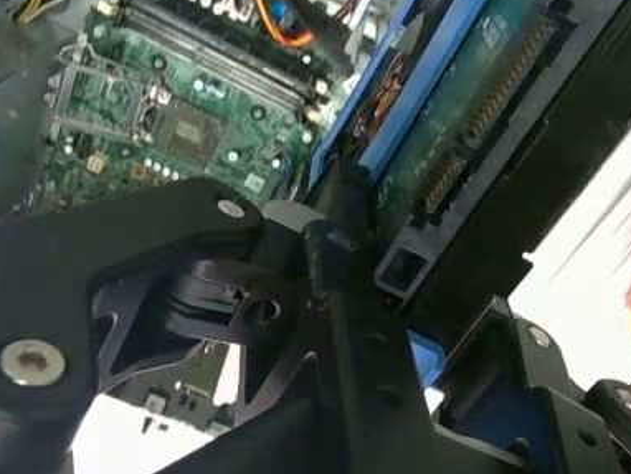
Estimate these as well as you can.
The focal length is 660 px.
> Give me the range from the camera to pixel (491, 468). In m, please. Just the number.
0.089
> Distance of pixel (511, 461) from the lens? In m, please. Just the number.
0.093
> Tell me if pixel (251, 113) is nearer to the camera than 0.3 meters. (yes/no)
No
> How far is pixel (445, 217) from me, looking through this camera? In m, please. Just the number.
0.122
